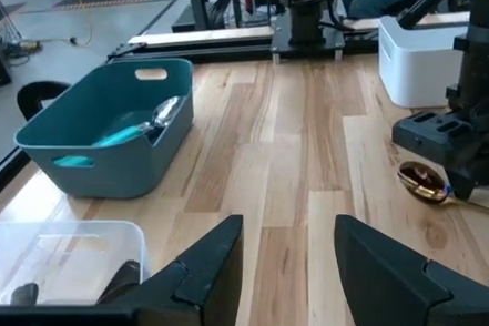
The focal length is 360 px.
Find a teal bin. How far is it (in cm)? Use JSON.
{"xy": [109, 103], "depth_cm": 50.9}
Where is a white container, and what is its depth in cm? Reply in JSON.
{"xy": [64, 255], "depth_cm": 33.7}
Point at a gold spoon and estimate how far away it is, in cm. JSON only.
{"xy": [421, 181], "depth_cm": 34.8}
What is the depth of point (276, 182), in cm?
38.6
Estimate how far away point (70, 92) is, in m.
0.444
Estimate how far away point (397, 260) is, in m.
0.075
